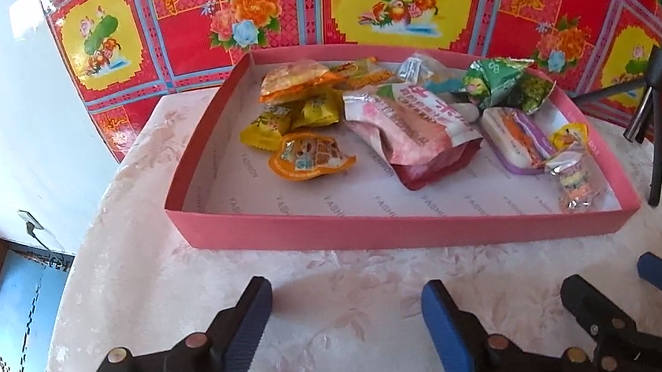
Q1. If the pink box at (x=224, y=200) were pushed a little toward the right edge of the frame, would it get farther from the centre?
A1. no

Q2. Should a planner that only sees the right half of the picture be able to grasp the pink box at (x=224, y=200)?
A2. no

